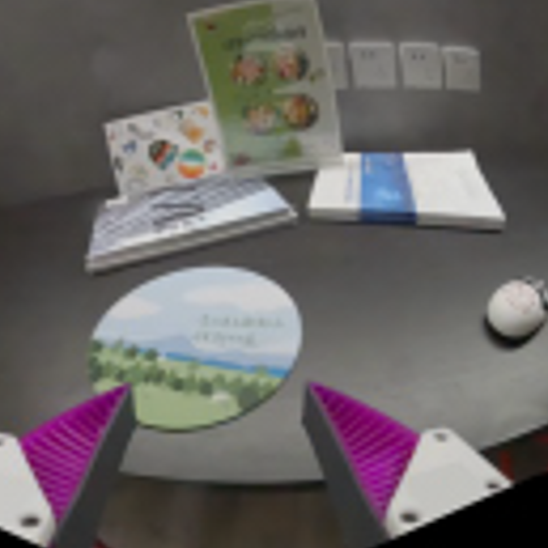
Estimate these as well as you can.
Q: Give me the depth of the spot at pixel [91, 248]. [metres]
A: 0.496 metres.
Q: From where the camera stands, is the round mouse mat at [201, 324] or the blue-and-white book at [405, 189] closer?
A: The round mouse mat.
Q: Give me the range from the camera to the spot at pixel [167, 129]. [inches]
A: 25.3 inches.
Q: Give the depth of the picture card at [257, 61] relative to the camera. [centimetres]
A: 53.7 centimetres.
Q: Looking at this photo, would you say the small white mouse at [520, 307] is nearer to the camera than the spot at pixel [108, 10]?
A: Yes.
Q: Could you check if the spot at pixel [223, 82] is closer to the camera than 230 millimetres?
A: No.
